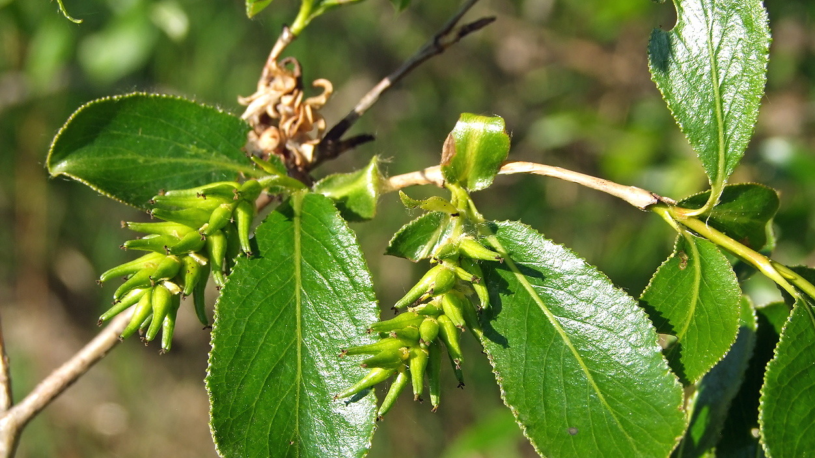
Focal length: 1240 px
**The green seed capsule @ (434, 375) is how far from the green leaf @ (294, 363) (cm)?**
About 1.7 centimeters

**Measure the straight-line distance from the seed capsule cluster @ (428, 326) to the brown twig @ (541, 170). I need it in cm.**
About 2.7 centimeters

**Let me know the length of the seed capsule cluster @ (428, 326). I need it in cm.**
About 2.4 centimeters

